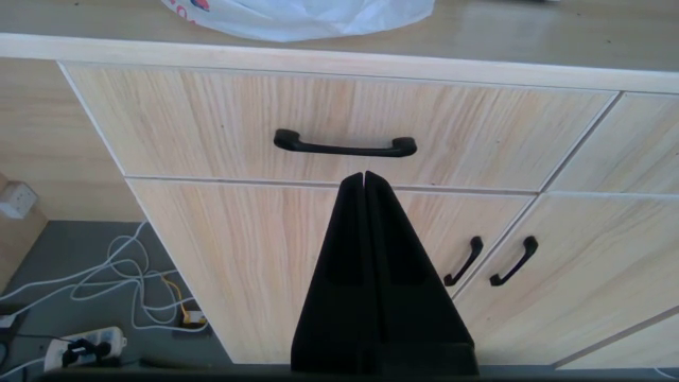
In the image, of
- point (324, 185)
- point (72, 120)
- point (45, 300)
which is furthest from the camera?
point (45, 300)

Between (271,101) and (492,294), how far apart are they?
460mm

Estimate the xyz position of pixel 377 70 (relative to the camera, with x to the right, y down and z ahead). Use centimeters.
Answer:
(2.2, -8.5, 23.3)

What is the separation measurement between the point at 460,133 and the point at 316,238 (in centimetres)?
20.2

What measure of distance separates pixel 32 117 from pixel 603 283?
1.242m

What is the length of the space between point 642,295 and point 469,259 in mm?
378

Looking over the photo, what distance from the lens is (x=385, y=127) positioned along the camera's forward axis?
0.273 metres

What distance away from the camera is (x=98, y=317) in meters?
1.022

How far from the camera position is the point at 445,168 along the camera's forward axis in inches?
12.27

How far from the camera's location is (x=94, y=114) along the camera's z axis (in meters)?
0.264

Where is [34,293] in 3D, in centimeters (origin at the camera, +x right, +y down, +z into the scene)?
(-92.2, 27.7, 104.8)

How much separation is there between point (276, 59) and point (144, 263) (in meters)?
1.108

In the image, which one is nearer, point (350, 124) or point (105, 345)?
point (350, 124)

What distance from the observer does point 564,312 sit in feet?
2.073

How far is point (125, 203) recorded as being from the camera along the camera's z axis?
1140 mm

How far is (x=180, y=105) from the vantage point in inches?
10.07

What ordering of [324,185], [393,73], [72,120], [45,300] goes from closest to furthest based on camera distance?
[393,73] < [324,185] < [72,120] < [45,300]

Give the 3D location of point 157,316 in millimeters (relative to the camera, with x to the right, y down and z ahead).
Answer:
(-550, 345, 1038)

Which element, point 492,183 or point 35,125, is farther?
point 35,125

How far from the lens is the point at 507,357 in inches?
32.72

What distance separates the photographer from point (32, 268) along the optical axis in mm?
1091

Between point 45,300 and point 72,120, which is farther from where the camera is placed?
point 45,300

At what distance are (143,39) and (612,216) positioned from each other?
46.8 cm
